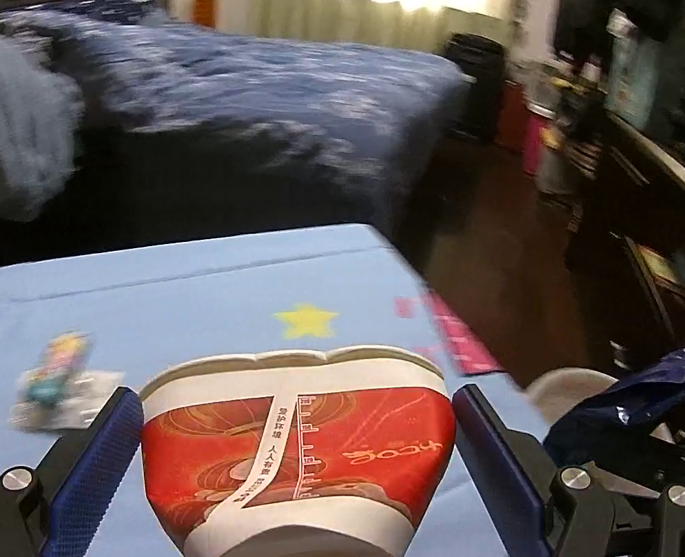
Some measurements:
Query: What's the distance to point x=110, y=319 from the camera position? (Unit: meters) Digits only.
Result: 0.310
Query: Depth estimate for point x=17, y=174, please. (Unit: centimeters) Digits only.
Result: 51.7
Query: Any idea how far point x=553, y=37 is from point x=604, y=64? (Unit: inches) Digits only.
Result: 10.2
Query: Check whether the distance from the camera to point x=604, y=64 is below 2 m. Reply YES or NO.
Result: YES
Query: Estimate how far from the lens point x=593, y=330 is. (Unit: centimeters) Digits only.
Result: 108.1
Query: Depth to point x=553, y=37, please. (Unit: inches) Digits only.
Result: 58.3
